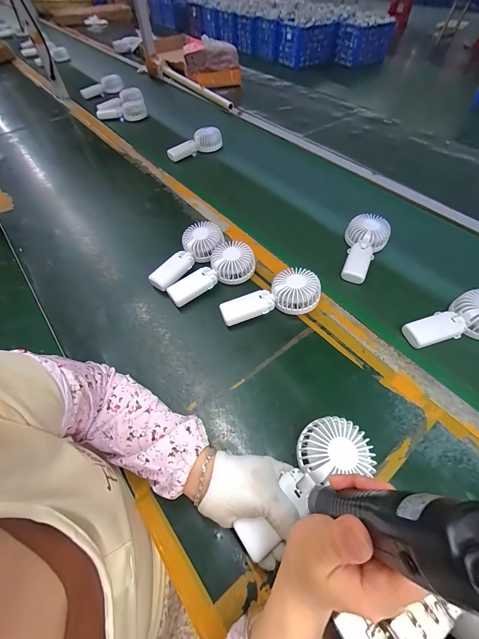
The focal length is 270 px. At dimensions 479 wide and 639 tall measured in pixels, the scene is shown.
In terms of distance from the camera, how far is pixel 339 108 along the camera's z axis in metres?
1.000

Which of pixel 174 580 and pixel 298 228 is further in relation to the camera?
pixel 298 228

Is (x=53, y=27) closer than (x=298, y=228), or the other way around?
(x=298, y=228)

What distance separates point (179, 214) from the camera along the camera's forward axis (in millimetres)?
652

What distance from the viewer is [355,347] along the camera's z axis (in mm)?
452

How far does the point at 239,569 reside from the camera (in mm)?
301

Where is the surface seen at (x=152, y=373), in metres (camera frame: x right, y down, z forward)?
(-0.140, 0.088, 0.434)

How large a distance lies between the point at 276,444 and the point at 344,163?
822 mm

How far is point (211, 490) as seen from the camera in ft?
0.916

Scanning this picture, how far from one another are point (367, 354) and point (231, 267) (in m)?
0.287

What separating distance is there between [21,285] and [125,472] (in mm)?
1616

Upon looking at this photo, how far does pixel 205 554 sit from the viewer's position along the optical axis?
307 millimetres

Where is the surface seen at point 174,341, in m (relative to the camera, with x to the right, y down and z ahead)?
(-0.112, 0.039, 0.465)

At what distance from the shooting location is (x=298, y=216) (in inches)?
28.34

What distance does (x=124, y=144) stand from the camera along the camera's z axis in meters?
0.886

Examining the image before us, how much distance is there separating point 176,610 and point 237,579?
0.394ft

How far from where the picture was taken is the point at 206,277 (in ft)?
1.674

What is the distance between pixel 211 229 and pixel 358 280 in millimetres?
315

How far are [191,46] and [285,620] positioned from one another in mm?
1519

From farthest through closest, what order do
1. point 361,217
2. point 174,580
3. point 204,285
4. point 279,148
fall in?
point 279,148, point 361,217, point 204,285, point 174,580

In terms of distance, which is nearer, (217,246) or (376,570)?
(376,570)

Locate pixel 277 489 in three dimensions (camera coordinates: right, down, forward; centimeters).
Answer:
(4.0, 18.1, 28.7)

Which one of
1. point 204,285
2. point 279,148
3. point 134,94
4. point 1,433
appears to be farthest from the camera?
point 134,94
